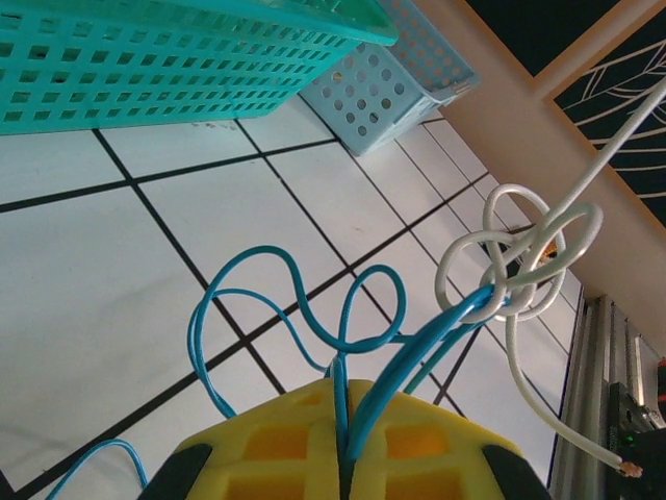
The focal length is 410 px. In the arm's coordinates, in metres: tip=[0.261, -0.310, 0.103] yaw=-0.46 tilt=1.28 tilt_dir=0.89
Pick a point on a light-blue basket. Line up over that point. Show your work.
Light-blue basket: pixel (380, 91)
Going straight down, the gripper lands at: (182, 486)
Offset right in the picture ≈ 0.066 m
Offset up in the picture ≈ 0.275 m
Picture right, in the arm's axes = (cos(yaw), sin(yaw)) = (cos(-0.46), sin(-0.46)) = (0.896, -0.444)
Picture up, in the arm's axes = (-sin(yaw), cos(yaw)) = (0.444, 0.896)
Move = offset right · picture right + offset up · picture up = 0.066 · (0.896, -0.444) + 0.275 · (0.444, 0.896) = (0.181, 0.217) m
New position = tip + move = (0.261, -0.310) + (0.181, 0.217) = (0.442, -0.093) m
Length of the move = √(0.181² + 0.217²) = 0.283 m
Already lined up (within 0.02 m)? 0.283 ≥ 0.02, so no
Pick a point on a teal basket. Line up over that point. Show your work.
Teal basket: pixel (86, 63)
Going straight down, the gripper lands at: (182, 486)
Offset right in the picture ≈ -0.091 m
Offset up in the picture ≈ 0.119 m
Picture right, in the arm's axes = (cos(yaw), sin(yaw)) = (cos(-0.46), sin(-0.46)) = (0.896, -0.444)
Picture up, in the arm's axes = (-sin(yaw), cos(yaw)) = (0.444, 0.896)
Move = offset right · picture right + offset up · picture up = -0.091 · (0.896, -0.444) + 0.119 · (0.444, 0.896) = (-0.029, 0.147) m
New position = tip + move = (0.261, -0.310) + (-0.029, 0.147) = (0.232, -0.163) m
Length of the move = √((-0.029)² + 0.147²) = 0.150 m
Already lined up (within 0.02 m)? 0.150 ≥ 0.02, so no
